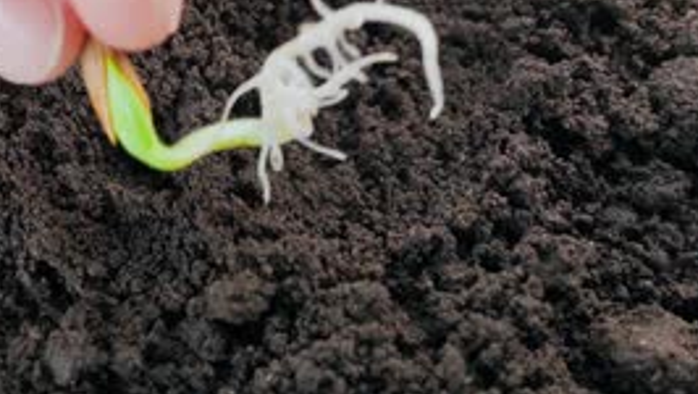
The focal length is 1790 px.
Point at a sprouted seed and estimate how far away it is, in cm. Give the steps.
Pixel: (271, 85)
Edges: (106, 130), (436, 45)
Span in the image = √((436 - 106)² + (130 - 45)²) = 341 px
Physical span ≈ 3.6 cm
Depth = focal length × physical span / span in the image = 1790 × 3.6 / 341 = 18.9 cm
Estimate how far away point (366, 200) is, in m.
0.191
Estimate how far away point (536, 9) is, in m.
0.202
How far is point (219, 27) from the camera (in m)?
0.201
